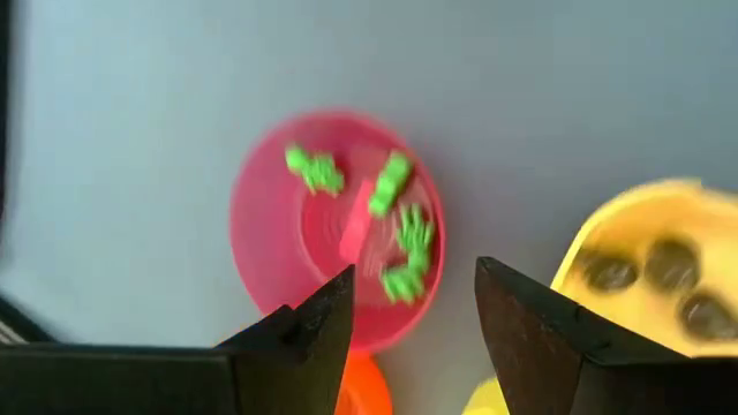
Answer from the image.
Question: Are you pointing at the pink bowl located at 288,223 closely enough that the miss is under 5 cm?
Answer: no

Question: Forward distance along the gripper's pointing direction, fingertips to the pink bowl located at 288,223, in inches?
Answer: about 4.6 in

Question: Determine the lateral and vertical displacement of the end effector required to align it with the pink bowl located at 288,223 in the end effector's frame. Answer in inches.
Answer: 2.4 in left / 1.2 in down

